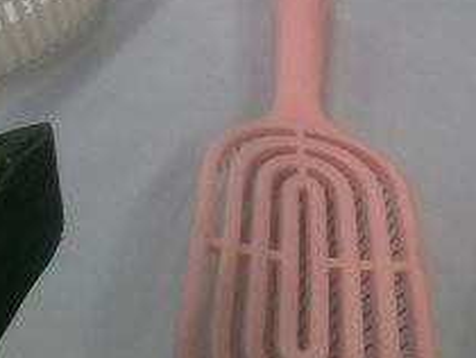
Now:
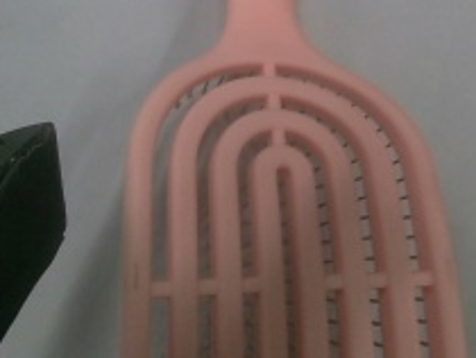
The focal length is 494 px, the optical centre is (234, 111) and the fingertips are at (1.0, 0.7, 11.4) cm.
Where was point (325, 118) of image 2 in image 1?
[336, 163]
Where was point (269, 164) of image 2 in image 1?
[293, 185]
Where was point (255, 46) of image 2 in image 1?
[290, 119]
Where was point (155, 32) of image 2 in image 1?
[223, 120]
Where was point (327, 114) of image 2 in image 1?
[337, 161]
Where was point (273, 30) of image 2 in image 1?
[304, 111]
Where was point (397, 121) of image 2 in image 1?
[388, 168]
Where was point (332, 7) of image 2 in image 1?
[353, 112]
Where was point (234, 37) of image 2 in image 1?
[276, 113]
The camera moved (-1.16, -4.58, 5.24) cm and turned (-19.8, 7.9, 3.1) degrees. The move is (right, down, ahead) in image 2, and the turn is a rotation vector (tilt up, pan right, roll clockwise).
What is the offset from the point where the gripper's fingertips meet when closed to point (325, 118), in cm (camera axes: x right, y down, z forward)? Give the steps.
Same point in image 1: (336, 163)
Lens distortion: small
With the camera's turn undone = (336, 163) rotated by (19.8, -7.9, -3.1) degrees = (266, -14)
Disparity in y = -14 - 118 = -132 px
Pixels from centre = -14 - 111 = -125 px
Depth = (focal length * move down - pixels from centre * move ahead) / disparity = (494 * (-4.58) - (-125) * 5.24) / (-132) = (-2262.52 - (-655)) / (-132) = -1607.52 / (-132) = 12.2 cm
Right of the camera = (x - centre x) * depth / focal length = (325 - 234) * 12.2 / 494 = 2.2 cm
Down from the camera = (y - centre y) * depth / focal length = (118 - 111) * 12.2 / 494 = 0.2 cm
From the fingertips = (right, down, depth) - fingertips = (2.2, 0.2, 12.2) - (1.0, 0.7, 11.4) = (1.2, -0.5, 0.8) cm
Would closing now pinch that exact spot? maybe
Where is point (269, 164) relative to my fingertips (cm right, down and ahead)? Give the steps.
Same point in image 1: (293, 185)
Lens distortion: small
With the camera's turn undone = (293, 185) rotated by (19.8, -7.9, -3.1) degrees = (223, 11)
Disparity in y = 11 - 164 = -153 px
Pixels from centre = 11 - 111 = -100 px
Depth = (focal length * move down - pixels from centre * move ahead) / disparity = (494 * (-4.58) - (-100) * 5.24) / (-153) = (-2262.52 - (-524)) / (-153) = -1738.52 / (-153) = 11.4 cm
Right of the camera = (x - centre x) * depth / focal length = (269 - 234) * 11.4 / 494 = 0.8 cm
Down from the camera = (y - centre y) * depth / focal length = (164 - 111) * 11.4 / 494 = 1.2 cm
From the fingertips = (right, down, depth) - fingertips = (0.8, 1.2, 11.4) - (1.0, 0.7, 11.4) = (-0.2, 0.5, 0.0) cm
Would closing now pinch that exact spot? yes
